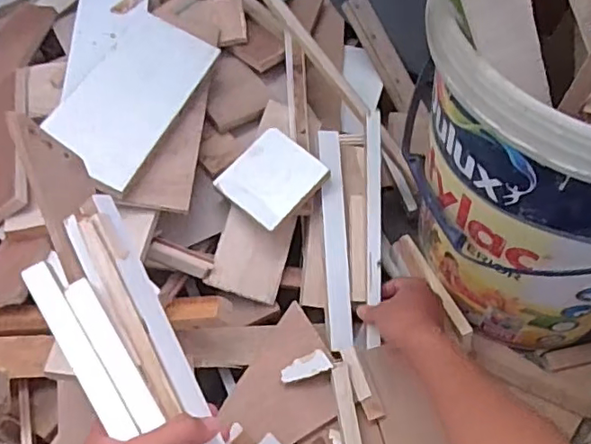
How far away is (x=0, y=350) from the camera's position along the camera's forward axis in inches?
22.38

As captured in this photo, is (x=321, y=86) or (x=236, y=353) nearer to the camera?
(x=236, y=353)

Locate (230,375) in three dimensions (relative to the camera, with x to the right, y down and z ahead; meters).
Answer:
(-0.071, 0.168, 0.628)

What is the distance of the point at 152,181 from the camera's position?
0.60 meters

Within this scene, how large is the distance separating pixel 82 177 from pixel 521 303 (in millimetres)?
416

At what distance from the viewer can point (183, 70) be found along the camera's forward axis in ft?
2.13

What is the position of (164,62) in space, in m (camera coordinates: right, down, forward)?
(-0.145, -0.176, 0.654)

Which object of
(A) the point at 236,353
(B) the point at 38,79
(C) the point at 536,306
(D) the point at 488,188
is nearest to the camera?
(D) the point at 488,188

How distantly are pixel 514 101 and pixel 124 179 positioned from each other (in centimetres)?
38.3

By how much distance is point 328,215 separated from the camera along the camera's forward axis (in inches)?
25.61

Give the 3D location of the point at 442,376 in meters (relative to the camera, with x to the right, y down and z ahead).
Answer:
(0.119, 0.125, 0.455)

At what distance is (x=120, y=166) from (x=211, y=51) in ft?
0.59

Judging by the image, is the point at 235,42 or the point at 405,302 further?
the point at 235,42

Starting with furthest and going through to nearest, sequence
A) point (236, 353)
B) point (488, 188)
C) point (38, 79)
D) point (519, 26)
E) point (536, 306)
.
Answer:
point (38, 79) → point (236, 353) → point (536, 306) → point (488, 188) → point (519, 26)

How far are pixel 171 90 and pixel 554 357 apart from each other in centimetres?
52.2

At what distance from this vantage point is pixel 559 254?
1.534ft

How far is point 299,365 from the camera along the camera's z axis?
1.946 ft

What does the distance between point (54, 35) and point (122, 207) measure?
349 millimetres

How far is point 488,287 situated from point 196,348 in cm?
30.8

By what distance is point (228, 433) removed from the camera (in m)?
0.56

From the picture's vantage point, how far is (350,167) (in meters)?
0.70

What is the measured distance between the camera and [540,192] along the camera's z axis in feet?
1.36

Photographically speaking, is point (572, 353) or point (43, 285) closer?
point (43, 285)
